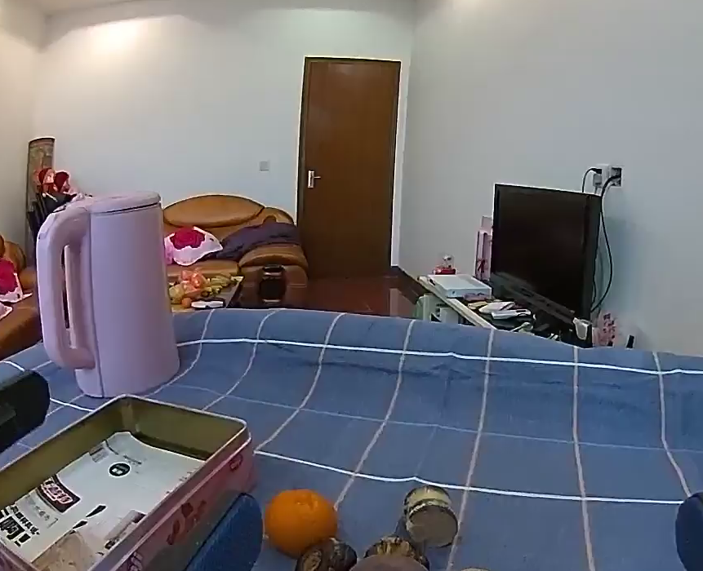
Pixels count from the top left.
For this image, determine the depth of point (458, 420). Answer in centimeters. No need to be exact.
44 centimeters

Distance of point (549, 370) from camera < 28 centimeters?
No

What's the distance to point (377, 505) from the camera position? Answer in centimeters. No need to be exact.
33 centimeters

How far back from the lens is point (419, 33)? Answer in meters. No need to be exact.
4.03 meters

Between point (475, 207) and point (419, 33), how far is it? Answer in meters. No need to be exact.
2.14 meters

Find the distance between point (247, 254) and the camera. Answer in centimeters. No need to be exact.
347 centimeters

